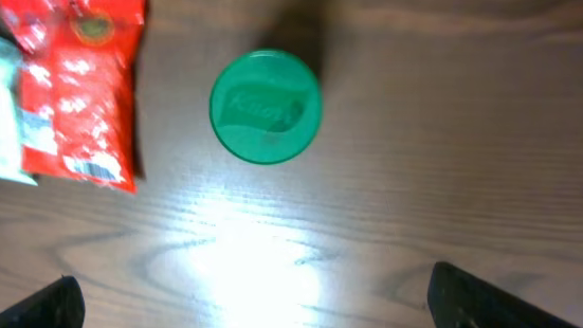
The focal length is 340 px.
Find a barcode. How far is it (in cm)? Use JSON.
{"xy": [91, 168], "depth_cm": 28.6}
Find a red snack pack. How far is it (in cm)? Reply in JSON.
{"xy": [74, 21], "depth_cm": 25.8}
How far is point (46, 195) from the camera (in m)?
0.334
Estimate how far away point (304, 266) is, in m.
0.313
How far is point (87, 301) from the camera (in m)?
0.363
